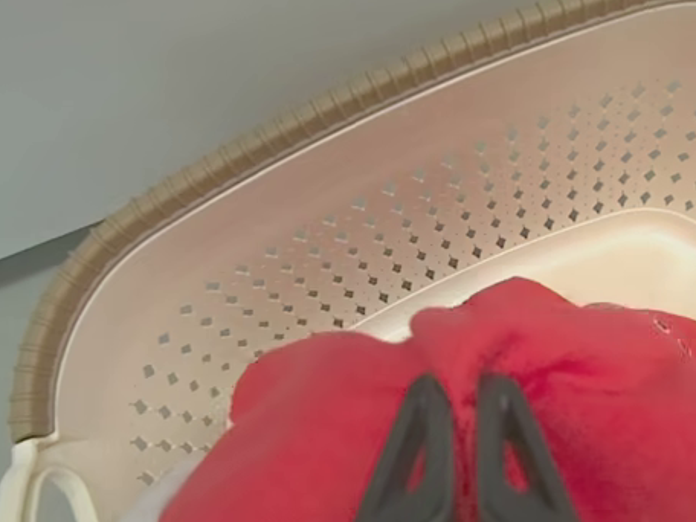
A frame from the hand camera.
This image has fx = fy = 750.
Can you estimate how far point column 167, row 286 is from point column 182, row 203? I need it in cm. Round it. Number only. 3
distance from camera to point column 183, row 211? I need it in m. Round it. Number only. 0.22
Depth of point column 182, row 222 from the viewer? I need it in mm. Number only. 222
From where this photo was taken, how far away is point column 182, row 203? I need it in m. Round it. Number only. 0.22
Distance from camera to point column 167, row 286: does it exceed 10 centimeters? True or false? True
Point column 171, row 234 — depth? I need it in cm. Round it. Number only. 22
